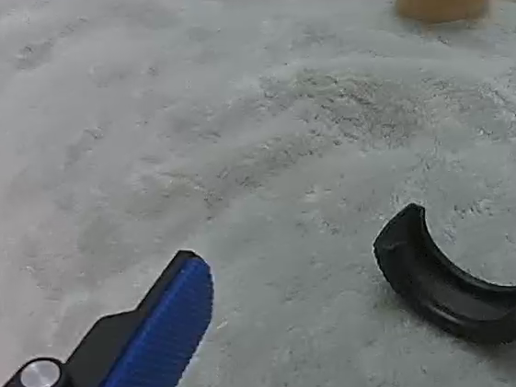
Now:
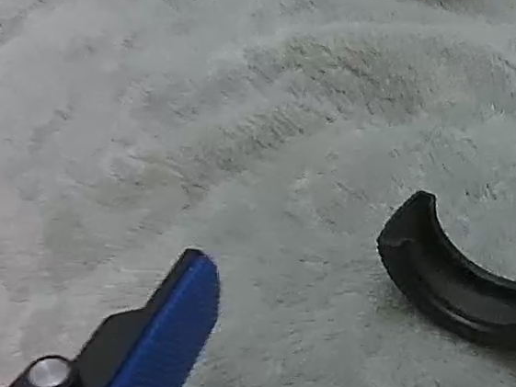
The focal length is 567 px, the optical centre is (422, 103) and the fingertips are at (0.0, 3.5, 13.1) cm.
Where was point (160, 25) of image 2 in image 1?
[182, 55]
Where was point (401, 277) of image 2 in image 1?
[394, 278]
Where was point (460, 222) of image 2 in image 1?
[448, 232]
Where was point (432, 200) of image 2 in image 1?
[422, 212]
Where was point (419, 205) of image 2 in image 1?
[411, 215]
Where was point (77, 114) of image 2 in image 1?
[108, 134]
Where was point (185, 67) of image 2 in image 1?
[206, 94]
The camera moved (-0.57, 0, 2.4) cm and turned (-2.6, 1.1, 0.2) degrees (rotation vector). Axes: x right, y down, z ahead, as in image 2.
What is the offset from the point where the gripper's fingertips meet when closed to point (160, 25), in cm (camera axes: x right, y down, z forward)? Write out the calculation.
Same point in image 1: (182, 55)
Lens distortion: too large to triangulate
Depth ≈ 23.4 cm
Right of the camera ≈ -11.8 cm
Down from the camera ≈ -3.5 cm
Offset = (right, down, depth) - fingertips = (-11.8, -3.5, 23.4) - (0.0, 3.5, 13.1) = (-11.8, -7.0, 10.3) cm
Between the fingers? no
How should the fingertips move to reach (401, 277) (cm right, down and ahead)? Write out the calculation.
Same point in image 1: (394, 278)
Lens distortion: small
Corrected for the turn = (394, 278) rotated by (2.6, -1.1, -0.2) degrees = (384, 250)
Shift in y = 250 - 277 = -27 px
Pixels from centre = 250 - 103 = 147 px
Depth = (focal length × move down - pixels from centre × move ahead) / shift = (567 × 0 - 147 × 2.4) / (-27) = (0 - 352.8) / (-27) = -352.8 / (-27) = 13.1 cm
Right of the camera ≈ -0.5 cm
Down from the camera ≈ 4.2 cm
Offset = (right, down, depth) - fingertips = (-0.5, 4.2, 13.1) - (0.0, 3.5, 13.1) = (-0.5, 0.7, 0.0) cm
Between the fingers? yes
